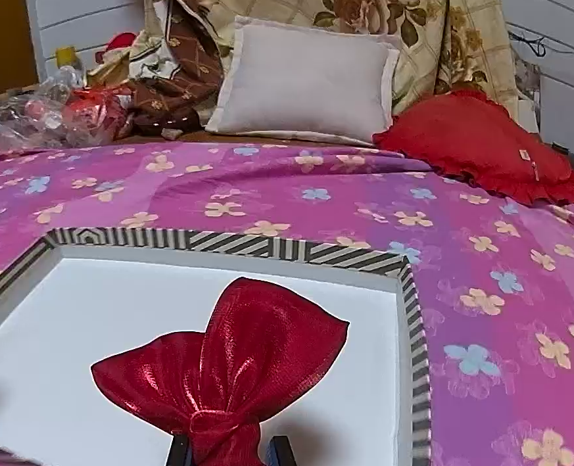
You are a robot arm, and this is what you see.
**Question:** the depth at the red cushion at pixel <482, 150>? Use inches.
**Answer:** 25.0 inches

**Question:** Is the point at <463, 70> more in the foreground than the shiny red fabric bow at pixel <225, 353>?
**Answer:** no

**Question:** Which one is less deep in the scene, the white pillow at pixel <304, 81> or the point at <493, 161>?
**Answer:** the point at <493, 161>

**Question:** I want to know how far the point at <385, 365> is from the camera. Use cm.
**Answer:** 25.6 centimeters

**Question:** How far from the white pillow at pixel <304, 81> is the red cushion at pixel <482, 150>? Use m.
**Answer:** 0.434 meters

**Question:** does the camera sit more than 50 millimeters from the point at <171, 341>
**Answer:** yes

